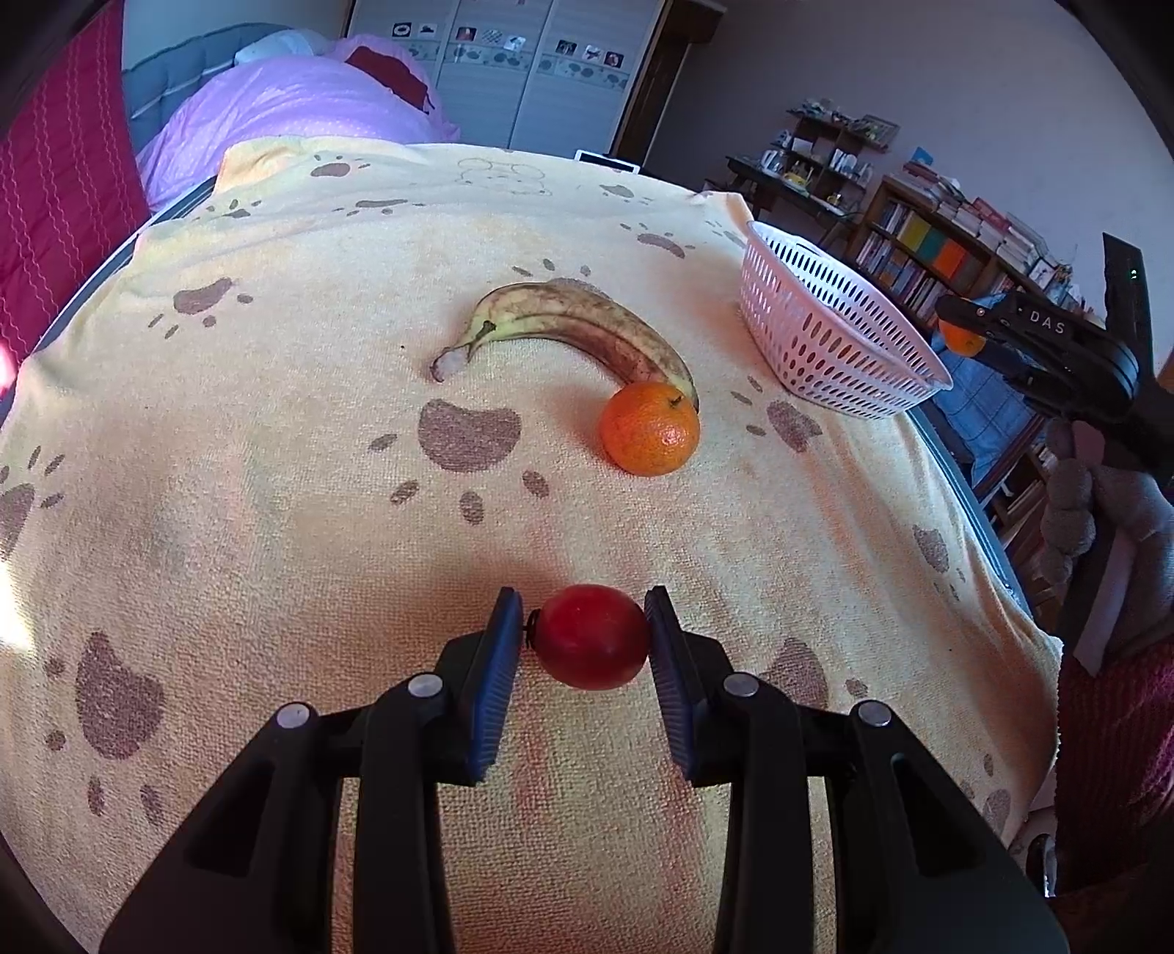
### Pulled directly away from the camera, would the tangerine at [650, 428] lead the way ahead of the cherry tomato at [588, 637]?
Yes

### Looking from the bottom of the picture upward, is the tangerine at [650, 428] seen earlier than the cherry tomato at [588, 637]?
No

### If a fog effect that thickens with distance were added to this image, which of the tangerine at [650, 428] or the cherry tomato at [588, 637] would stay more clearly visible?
The cherry tomato

